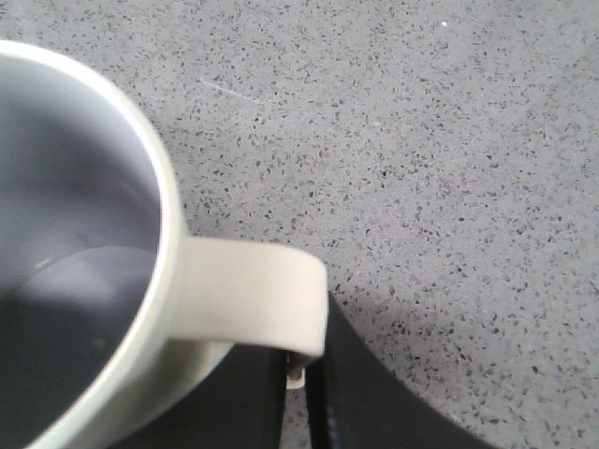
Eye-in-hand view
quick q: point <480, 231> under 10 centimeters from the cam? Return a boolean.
false
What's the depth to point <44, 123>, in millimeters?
Approximately 111 millimeters.
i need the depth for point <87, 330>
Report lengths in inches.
Roughly 6.3 inches from the viewpoint.
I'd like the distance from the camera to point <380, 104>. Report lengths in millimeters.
Maybe 236 millimeters.
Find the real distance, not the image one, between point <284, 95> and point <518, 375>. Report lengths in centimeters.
I get 16.0 centimeters.
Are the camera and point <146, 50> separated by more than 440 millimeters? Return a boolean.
false
